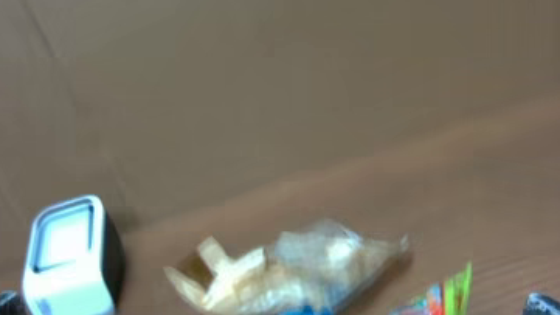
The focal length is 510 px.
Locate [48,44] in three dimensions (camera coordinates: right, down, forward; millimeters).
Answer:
(-270, -132, 574)

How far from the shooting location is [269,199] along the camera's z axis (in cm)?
65.3

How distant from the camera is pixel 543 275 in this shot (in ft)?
1.406

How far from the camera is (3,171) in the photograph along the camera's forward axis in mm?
642

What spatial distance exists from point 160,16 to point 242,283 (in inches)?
12.79

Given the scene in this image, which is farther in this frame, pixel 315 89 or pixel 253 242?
pixel 315 89

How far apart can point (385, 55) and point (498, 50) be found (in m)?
0.153

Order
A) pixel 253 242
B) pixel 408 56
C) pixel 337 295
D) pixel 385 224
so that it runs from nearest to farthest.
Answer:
pixel 337 295 < pixel 385 224 < pixel 253 242 < pixel 408 56

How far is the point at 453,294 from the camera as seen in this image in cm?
36.0

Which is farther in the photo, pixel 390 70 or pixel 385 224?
pixel 390 70

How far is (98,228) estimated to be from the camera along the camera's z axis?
568mm

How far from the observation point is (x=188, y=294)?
0.433 m

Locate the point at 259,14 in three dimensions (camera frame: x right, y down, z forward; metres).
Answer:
(-0.024, -0.170, 0.591)

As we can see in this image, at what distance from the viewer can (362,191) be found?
0.607m

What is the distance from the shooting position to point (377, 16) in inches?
24.05

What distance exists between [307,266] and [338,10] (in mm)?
323

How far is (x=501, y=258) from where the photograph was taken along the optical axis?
458 millimetres

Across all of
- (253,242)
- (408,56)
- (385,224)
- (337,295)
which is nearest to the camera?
(337,295)

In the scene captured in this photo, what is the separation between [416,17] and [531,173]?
0.746ft

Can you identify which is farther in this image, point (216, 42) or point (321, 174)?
point (321, 174)

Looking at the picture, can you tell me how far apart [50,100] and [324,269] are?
0.401 metres

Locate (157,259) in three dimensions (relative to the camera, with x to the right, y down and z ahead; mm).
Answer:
(-150, 125, 618)

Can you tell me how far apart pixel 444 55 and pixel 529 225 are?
260mm
